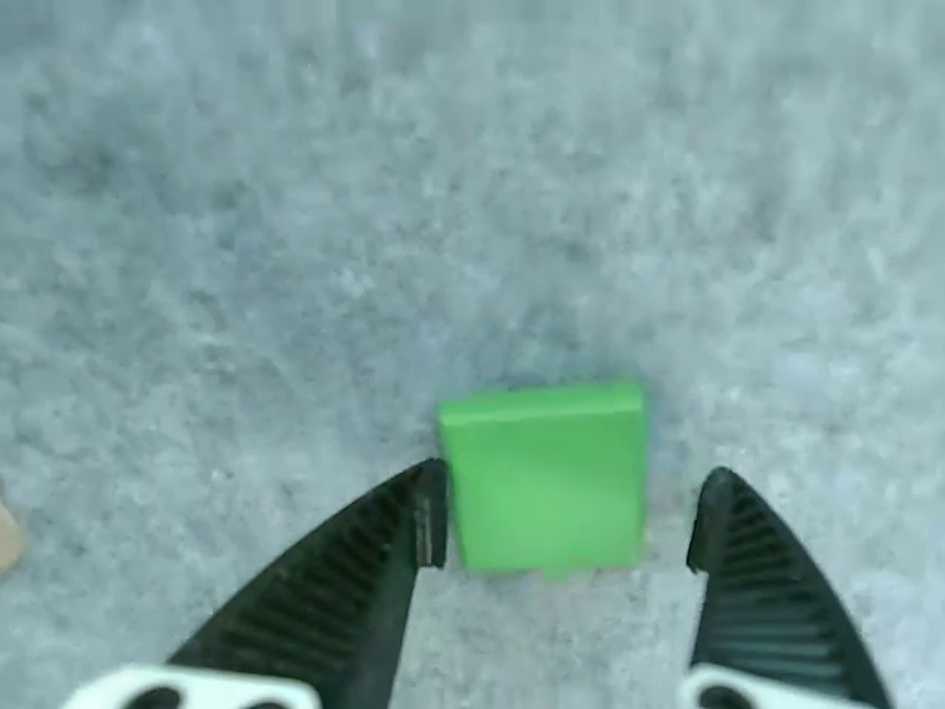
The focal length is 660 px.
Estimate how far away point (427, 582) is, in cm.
14.1
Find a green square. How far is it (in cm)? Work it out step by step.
Position in the image: (547, 471)
Edges: (450, 489), (645, 472)
Apparent size = sqrt((645 - 450)^2 + (489 - 472)^2) = 196 px
Physical size: about 3.4 cm
Depth = focal length * physical size / apparent size = 660 * 3.4 / 196 = 11.4 cm
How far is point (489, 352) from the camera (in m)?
0.117
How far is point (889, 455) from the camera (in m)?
0.123
